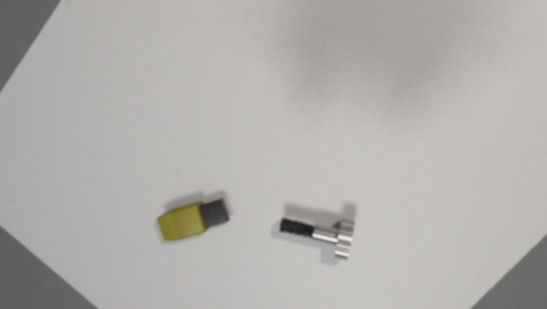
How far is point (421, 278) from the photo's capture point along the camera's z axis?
23.2 cm

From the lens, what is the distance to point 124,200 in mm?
258

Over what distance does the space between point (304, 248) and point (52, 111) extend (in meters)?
0.15

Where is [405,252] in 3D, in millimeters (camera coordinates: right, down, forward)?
(65, 49, 231)

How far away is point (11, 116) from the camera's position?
26.4cm

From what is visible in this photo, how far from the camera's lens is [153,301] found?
0.27m

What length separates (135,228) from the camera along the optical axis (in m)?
0.26

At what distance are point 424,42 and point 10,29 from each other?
209 mm

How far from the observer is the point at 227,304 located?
25.6 cm

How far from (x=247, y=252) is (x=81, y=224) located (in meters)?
0.09

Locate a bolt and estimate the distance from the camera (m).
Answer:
[322,234], 0.225 m

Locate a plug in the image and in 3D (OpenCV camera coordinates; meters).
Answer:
(192,219), at (-0.040, 0.032, 0.241)

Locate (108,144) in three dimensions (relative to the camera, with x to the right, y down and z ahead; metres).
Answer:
(-0.085, -0.005, 0.255)

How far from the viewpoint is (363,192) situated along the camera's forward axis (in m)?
0.23

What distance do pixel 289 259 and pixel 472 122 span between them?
0.11 m

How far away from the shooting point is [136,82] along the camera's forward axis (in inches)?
9.69
